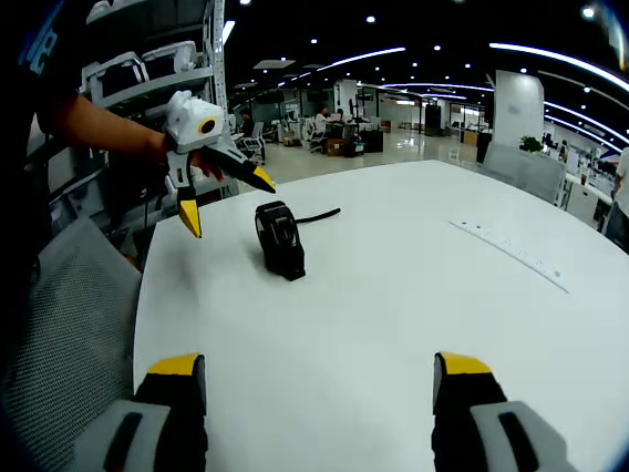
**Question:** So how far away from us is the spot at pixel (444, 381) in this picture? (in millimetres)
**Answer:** Around 74mm

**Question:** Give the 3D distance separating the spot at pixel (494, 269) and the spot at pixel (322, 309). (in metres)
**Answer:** Around 0.279m

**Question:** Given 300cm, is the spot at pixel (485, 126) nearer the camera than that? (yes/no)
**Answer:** No

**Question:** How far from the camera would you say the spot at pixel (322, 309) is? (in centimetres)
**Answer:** Around 26.2cm

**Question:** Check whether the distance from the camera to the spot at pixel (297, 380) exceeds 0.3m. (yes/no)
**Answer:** No

